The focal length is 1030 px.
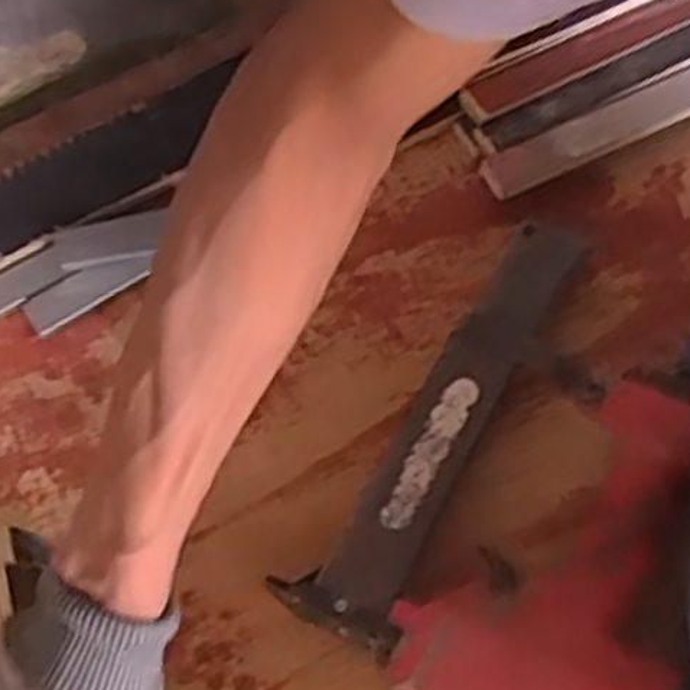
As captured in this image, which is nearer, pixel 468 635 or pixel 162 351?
pixel 162 351

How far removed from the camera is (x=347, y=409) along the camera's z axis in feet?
2.250

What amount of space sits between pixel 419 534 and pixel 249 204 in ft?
0.870

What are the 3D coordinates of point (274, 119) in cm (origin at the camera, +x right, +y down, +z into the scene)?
(-2.7, -8.7, 40.3)

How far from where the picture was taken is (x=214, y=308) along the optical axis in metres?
0.432

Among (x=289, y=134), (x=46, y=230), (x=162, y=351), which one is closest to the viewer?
(x=289, y=134)

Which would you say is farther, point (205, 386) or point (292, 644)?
point (292, 644)

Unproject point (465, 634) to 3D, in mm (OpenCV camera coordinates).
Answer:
(65, 158, 560)

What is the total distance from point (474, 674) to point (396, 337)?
0.815 ft

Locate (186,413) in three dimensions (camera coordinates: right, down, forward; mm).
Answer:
(-70, 30, 449)

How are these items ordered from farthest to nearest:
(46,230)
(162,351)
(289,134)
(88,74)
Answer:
(88,74) → (46,230) → (162,351) → (289,134)

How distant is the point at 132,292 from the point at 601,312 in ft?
1.066

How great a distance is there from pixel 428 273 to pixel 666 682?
31.8 cm

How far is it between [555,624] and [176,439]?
24.7cm

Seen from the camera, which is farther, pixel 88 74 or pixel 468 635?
pixel 88 74

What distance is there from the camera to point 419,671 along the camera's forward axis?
54.4 centimetres

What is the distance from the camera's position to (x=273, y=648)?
1.993 ft

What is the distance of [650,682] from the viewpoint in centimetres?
54.0

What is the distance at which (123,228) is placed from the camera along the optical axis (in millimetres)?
729

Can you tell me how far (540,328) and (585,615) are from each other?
184 mm

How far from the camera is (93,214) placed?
0.737 meters

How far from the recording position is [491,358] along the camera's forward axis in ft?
2.130

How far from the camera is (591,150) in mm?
747
